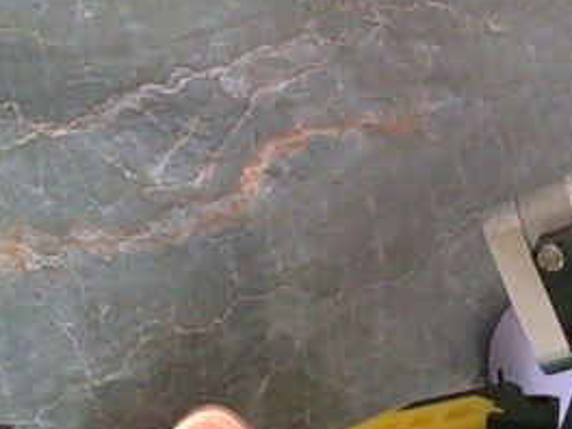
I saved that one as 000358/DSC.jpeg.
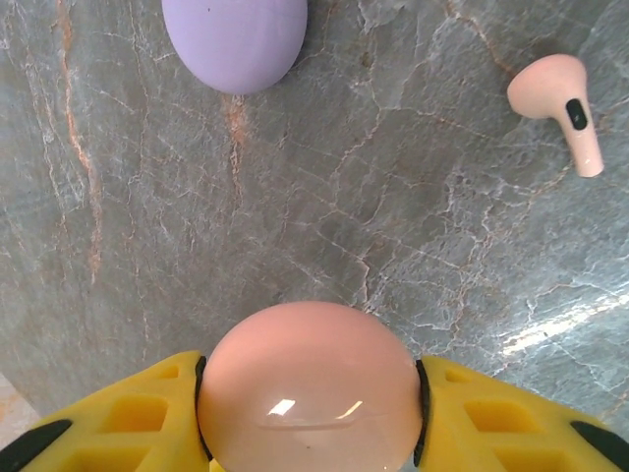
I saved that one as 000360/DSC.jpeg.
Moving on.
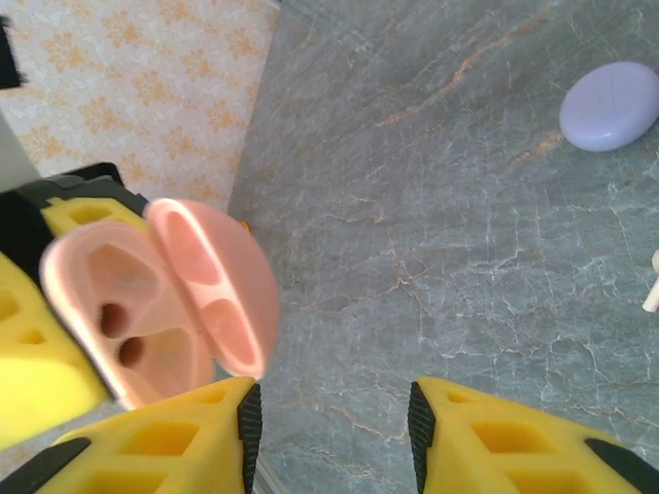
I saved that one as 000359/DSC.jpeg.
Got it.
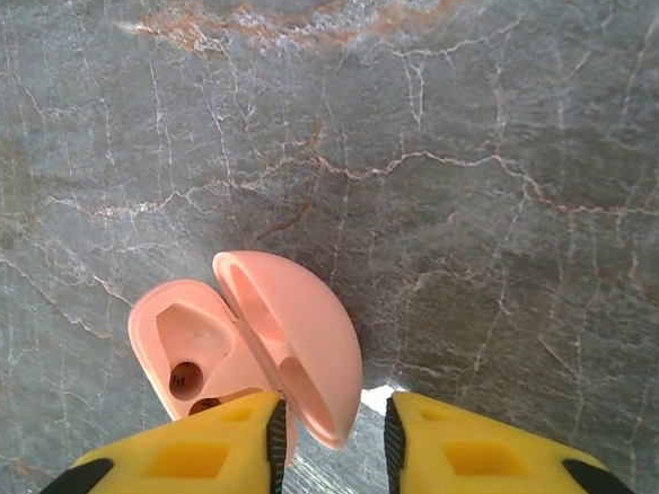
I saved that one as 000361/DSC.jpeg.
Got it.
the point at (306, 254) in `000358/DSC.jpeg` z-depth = 10.6 inches
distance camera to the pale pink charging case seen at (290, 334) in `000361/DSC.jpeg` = 3.3 inches
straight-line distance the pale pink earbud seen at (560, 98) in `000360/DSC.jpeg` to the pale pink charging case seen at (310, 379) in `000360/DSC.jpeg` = 3.3 inches
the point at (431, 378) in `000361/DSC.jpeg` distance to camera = 3.7 inches
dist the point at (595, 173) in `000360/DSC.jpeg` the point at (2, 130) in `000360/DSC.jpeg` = 12.0 inches
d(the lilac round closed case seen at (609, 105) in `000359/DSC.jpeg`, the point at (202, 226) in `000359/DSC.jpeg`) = 9.2 inches
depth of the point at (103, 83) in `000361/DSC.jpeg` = 5.0 inches
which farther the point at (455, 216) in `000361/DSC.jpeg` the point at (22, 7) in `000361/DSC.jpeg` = The point at (22, 7) in `000361/DSC.jpeg`
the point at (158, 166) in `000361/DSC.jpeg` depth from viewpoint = 4.8 inches
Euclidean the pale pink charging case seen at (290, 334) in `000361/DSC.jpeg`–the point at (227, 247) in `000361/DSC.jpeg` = 1.6 inches
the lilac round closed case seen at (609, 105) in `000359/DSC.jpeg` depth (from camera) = 8.5 inches
